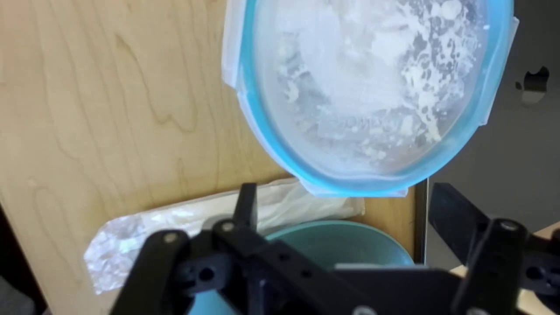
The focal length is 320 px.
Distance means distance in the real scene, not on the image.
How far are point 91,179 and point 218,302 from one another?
0.436ft

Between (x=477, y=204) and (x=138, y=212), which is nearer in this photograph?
(x=138, y=212)

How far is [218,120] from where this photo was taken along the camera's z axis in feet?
0.711

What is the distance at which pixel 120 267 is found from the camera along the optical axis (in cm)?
21.9

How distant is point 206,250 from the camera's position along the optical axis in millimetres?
111

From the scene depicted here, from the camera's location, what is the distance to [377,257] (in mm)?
303

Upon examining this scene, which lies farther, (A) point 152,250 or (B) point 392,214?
(B) point 392,214

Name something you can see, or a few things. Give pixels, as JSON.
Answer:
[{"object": "crinkled clear plastic packet", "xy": [175, 218]}]

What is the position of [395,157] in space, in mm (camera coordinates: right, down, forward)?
(69, -1, 198)

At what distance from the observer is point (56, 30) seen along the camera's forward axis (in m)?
0.170

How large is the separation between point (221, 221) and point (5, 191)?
0.152 metres

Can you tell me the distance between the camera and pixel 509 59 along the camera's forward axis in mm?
284

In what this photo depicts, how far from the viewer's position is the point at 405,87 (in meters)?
0.186

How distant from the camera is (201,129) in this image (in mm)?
214

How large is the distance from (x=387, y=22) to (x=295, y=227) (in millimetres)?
162

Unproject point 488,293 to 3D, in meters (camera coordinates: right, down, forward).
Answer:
(0.048, 0.032, 0.075)

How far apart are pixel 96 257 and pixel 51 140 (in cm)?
8.1

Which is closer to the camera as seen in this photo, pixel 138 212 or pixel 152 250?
pixel 152 250
